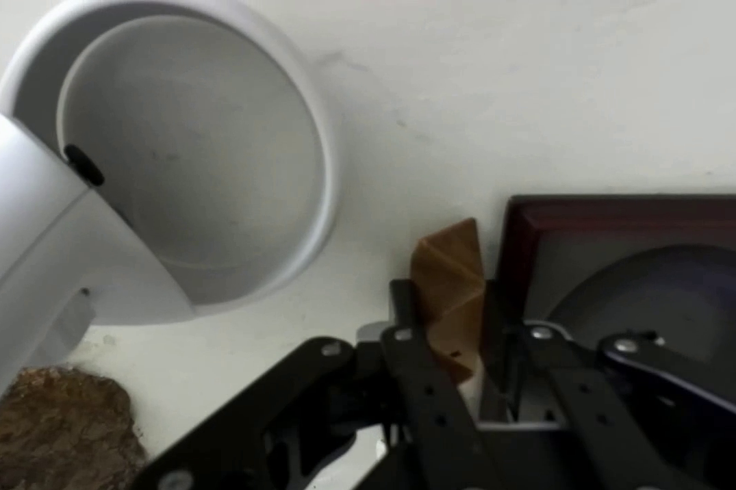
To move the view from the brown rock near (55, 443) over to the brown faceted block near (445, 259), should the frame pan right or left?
right
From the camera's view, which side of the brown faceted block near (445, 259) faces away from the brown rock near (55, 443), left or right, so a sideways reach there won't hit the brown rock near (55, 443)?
right
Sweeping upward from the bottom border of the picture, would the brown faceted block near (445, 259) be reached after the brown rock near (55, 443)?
yes
